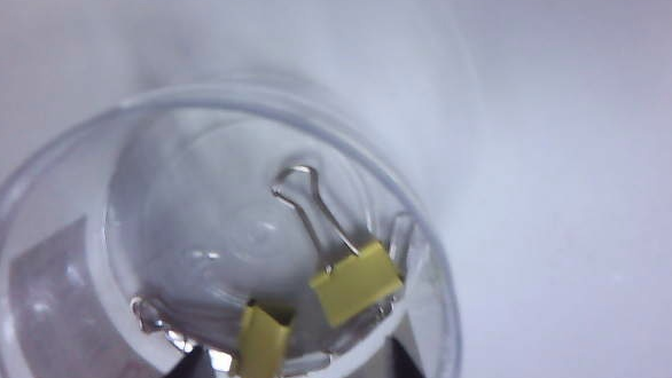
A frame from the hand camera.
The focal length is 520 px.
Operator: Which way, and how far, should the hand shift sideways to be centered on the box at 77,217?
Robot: Left: 2.9 inches
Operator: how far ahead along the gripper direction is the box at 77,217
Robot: ~2.4 inches
